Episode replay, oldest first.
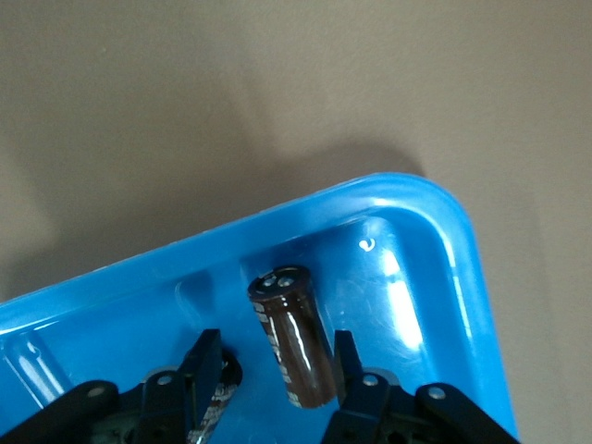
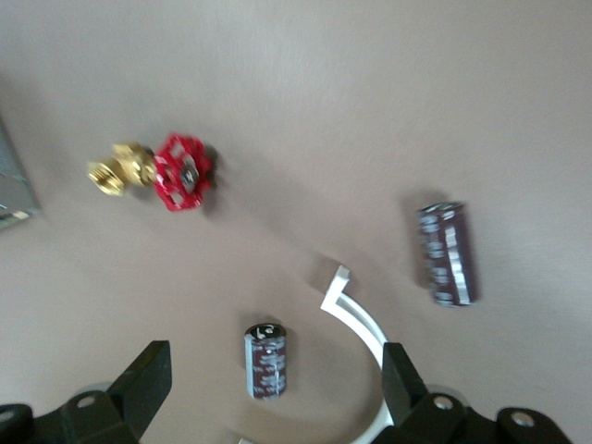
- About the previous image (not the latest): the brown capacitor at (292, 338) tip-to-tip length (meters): 0.07
